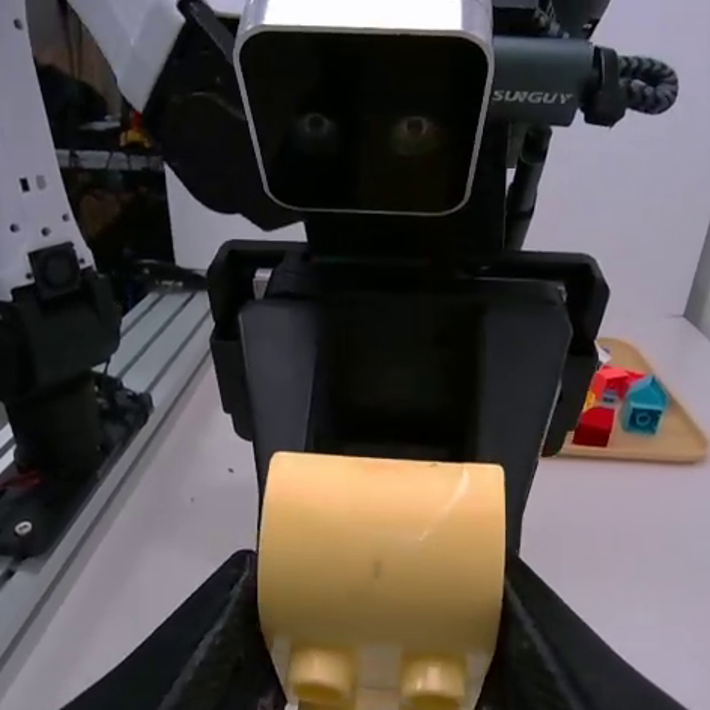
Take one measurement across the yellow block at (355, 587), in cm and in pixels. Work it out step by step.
Actual size ~ 3.1 cm
Opposite edges: (257, 587), (503, 587)
Size in the image = 503 - 257 = 246 px
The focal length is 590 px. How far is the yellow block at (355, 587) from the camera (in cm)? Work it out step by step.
Depth = focal length * actual size / size in the image = 590 * 3.1 / 246 = 7.4 cm
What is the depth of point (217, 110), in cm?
21.5
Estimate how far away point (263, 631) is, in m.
0.08
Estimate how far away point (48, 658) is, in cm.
36.1
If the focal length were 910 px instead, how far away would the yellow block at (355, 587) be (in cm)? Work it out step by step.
Depth = focal length * actual size / size in the image = 910 * 3.1 / 246 = 11.5 cm
